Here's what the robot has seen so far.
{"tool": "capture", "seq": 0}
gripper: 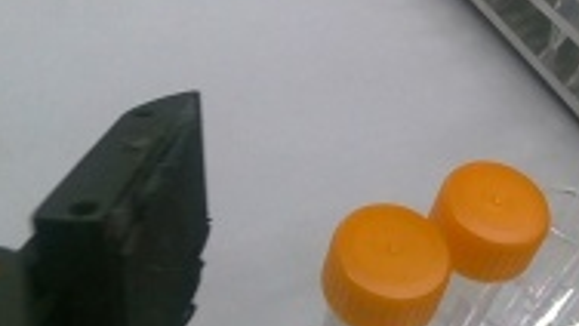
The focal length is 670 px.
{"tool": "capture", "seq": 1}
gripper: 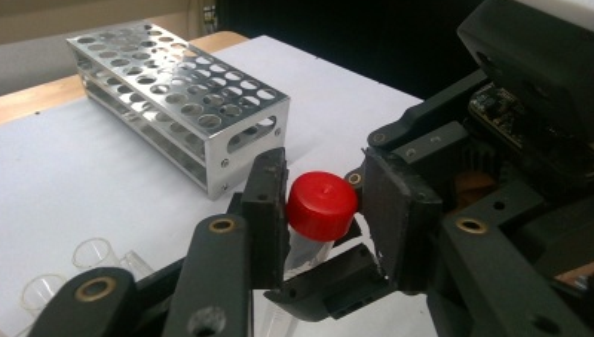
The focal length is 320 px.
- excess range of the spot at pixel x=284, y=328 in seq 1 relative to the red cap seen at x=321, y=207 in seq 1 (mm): 34
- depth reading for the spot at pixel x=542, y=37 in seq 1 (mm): 91
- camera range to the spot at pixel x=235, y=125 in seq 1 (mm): 272
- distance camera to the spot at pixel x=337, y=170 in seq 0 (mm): 284
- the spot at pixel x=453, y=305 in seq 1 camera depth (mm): 70
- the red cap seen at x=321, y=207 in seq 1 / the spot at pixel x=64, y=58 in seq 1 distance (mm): 2319
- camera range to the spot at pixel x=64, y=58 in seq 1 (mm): 1853
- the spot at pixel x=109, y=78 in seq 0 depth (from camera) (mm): 311
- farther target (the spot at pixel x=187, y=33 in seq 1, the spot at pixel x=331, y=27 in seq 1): spot at pixel x=187, y=33 in seq 1
